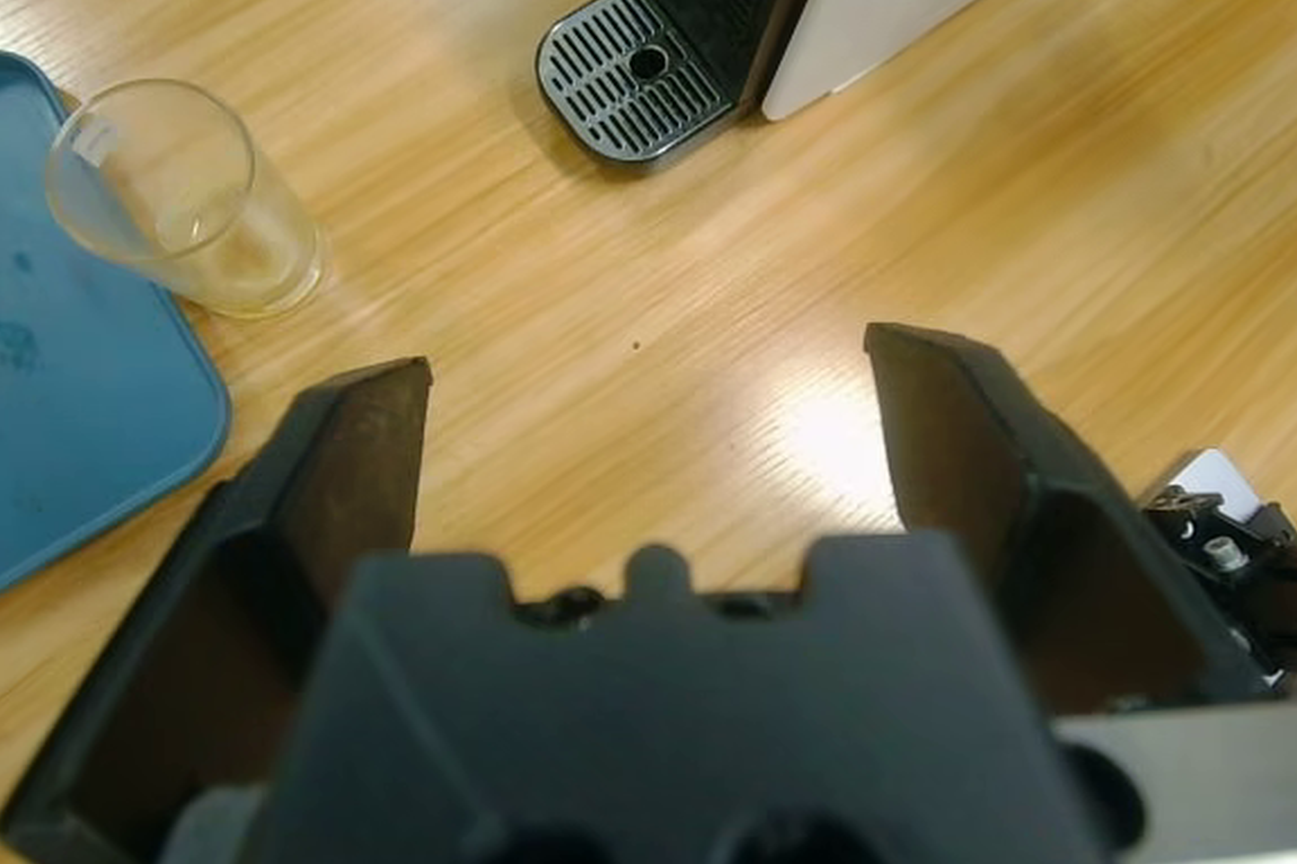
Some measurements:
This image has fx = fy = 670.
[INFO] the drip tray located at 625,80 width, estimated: 7.2 cm
